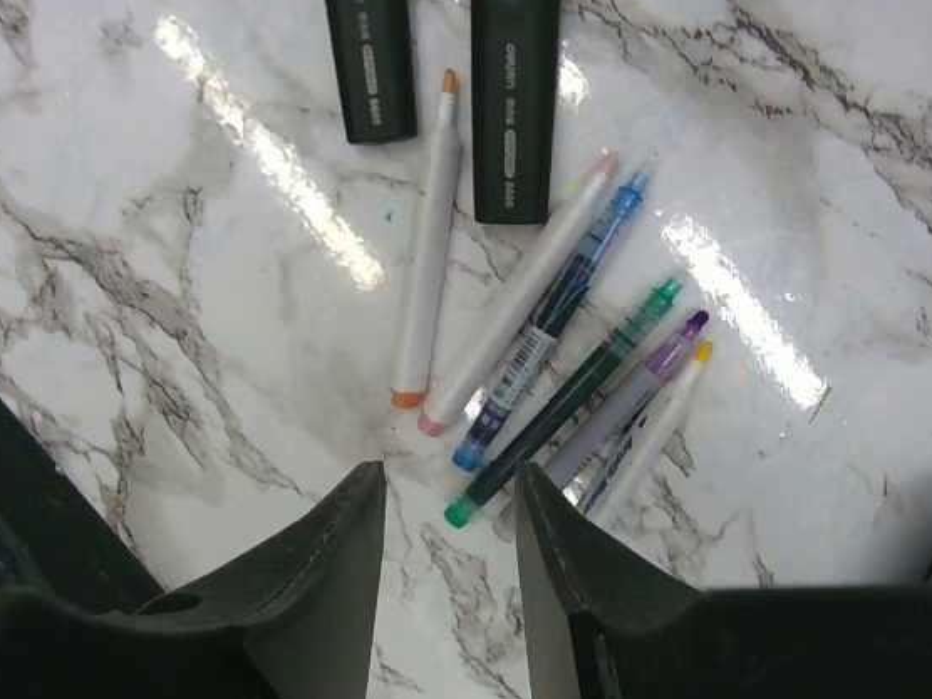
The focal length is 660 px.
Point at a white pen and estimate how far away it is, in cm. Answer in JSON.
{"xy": [424, 277], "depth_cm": 22.1}
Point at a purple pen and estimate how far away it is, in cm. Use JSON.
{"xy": [647, 377], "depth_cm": 21.8}
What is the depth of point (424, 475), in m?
0.25
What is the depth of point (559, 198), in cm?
21.8
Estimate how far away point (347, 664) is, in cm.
10.4
